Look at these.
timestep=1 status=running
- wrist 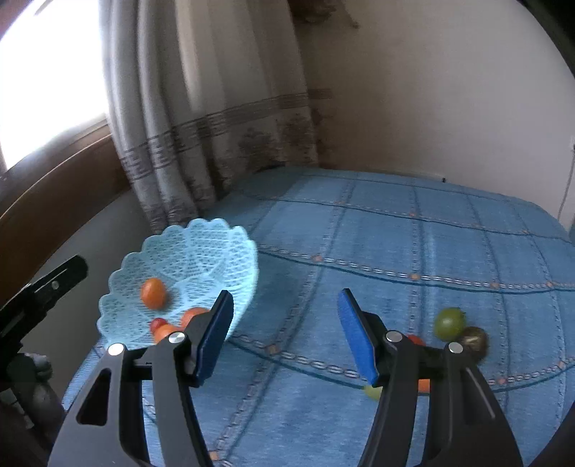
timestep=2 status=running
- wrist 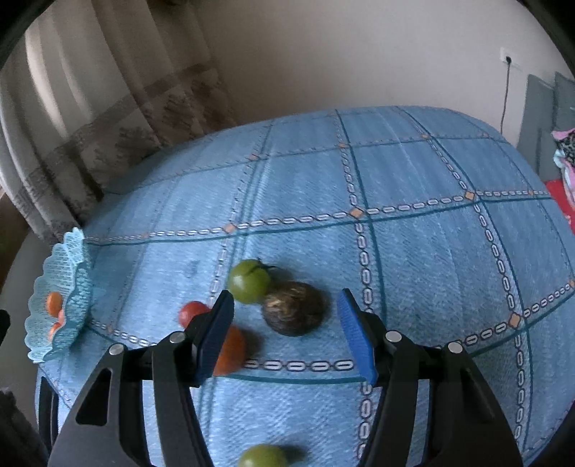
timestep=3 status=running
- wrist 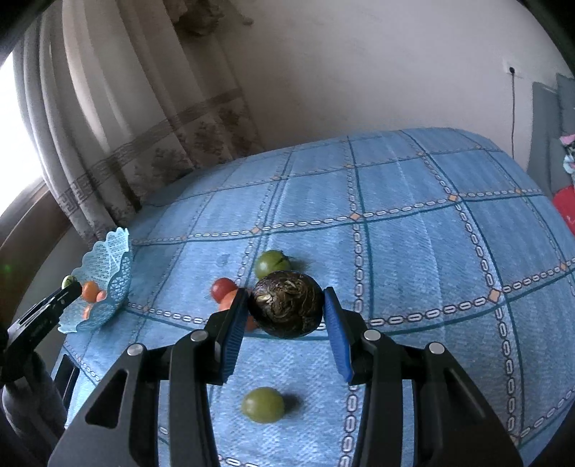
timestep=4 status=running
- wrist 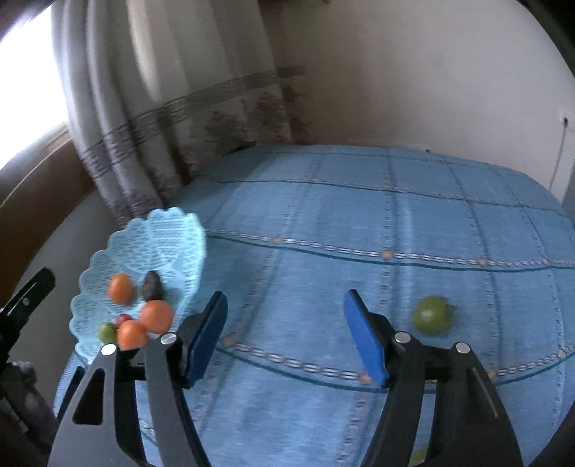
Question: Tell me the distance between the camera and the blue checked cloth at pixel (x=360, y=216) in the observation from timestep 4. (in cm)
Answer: 26.8 centimeters

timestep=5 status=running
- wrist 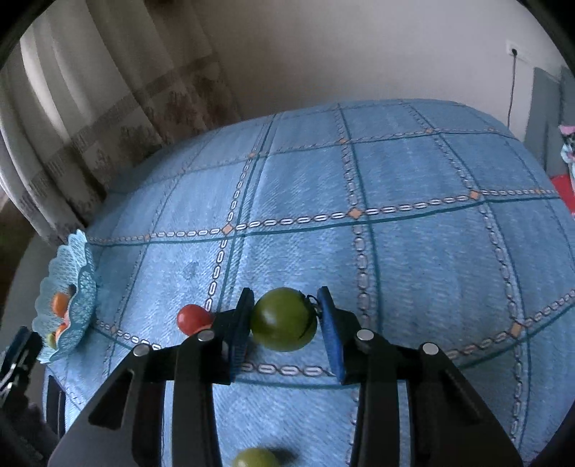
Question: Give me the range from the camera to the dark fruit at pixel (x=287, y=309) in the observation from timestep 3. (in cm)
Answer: 10.5 centimeters

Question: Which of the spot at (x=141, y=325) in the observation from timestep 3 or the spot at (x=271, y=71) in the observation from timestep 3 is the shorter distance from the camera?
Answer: The spot at (x=141, y=325) in the observation from timestep 3

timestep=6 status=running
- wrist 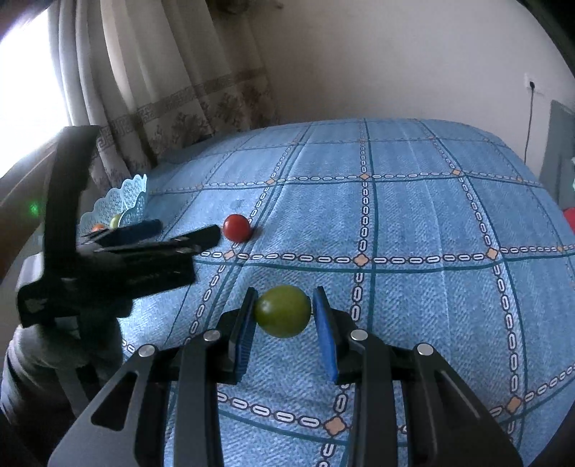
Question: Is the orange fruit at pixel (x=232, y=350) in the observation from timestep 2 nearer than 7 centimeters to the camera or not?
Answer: No

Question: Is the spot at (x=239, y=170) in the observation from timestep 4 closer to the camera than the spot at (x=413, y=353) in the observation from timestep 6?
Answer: No

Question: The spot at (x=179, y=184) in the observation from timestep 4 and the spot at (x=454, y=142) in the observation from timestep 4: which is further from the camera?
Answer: The spot at (x=454, y=142) in the observation from timestep 4

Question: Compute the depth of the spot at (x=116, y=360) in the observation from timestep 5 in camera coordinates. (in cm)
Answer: 15.4 centimeters

